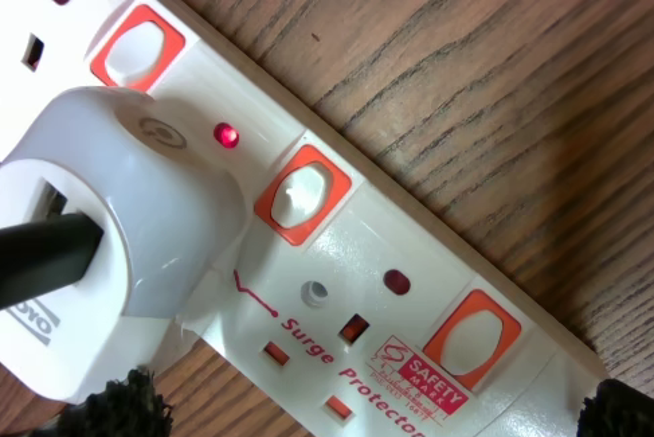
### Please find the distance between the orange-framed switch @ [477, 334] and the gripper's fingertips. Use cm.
about 2.8 cm

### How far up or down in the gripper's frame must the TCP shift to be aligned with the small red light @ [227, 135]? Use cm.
up by 5.0 cm

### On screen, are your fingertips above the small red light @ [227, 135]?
no

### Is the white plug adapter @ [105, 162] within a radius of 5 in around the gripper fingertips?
yes

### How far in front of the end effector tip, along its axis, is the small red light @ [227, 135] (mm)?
about 35 mm

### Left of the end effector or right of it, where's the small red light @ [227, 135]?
left

